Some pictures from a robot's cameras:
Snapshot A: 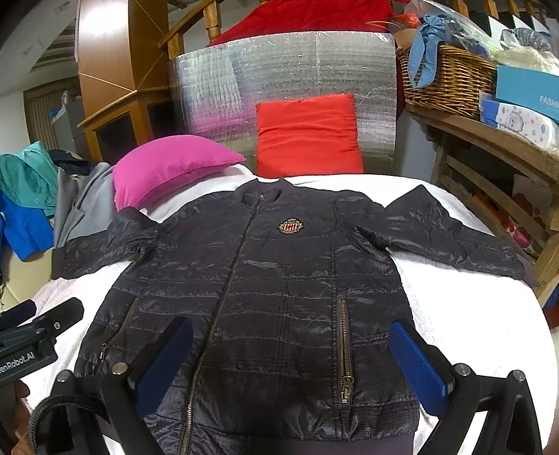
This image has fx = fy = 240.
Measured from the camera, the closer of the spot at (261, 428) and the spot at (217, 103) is the spot at (261, 428).
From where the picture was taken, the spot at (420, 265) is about 35.3cm away.
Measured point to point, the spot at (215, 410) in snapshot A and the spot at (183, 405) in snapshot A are 4.0cm apart.
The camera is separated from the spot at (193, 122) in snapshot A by 98.2cm.
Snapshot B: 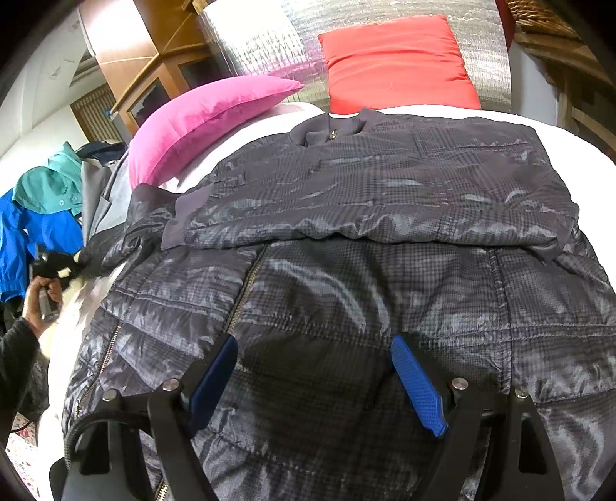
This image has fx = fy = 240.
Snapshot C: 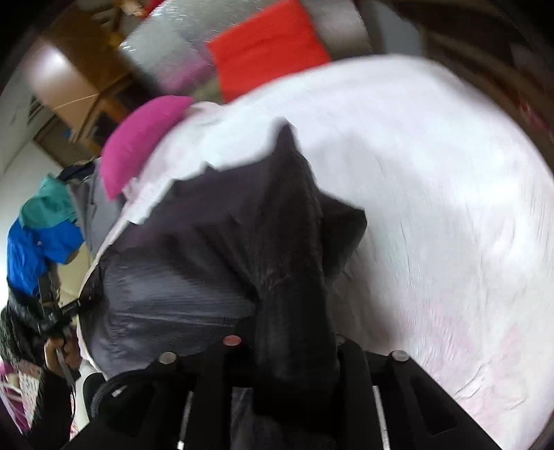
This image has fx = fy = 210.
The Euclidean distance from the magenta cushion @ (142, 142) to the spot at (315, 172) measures 52.2cm.
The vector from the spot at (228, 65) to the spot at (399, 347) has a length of 85.3cm.
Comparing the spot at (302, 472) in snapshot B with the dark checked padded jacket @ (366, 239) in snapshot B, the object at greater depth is the dark checked padded jacket @ (366, 239) in snapshot B.
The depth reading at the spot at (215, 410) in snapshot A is 18.0cm.
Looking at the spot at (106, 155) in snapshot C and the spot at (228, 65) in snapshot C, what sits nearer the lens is the spot at (106, 155) in snapshot C.
